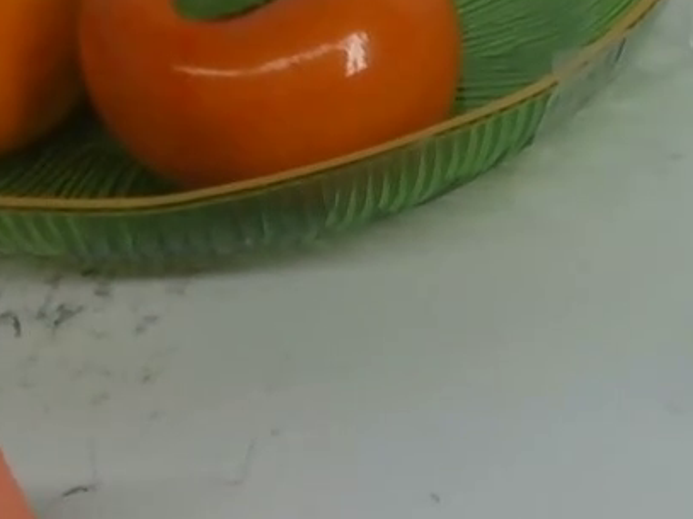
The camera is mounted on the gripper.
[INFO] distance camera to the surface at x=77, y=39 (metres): 0.368
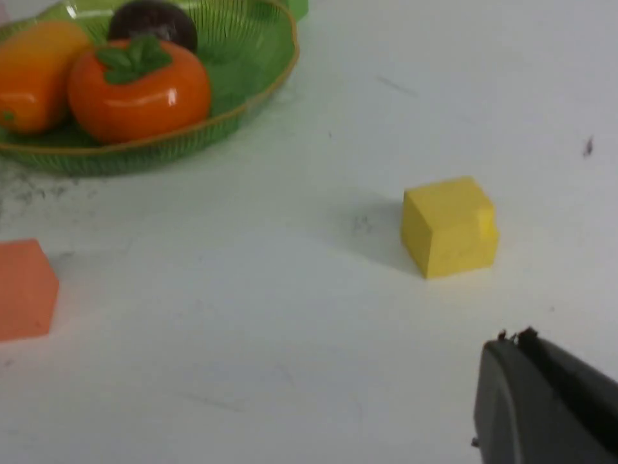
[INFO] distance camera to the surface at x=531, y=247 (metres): 0.299
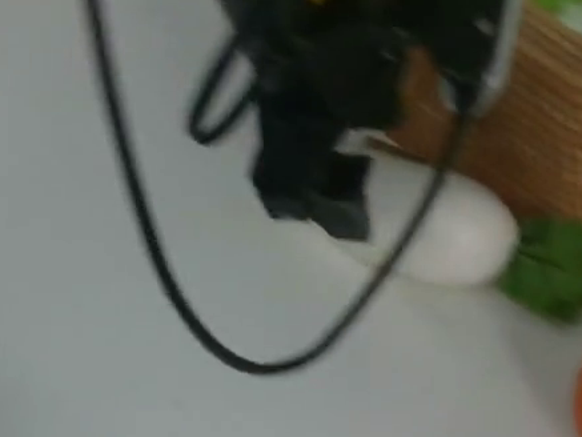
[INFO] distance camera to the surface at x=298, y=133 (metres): 0.536
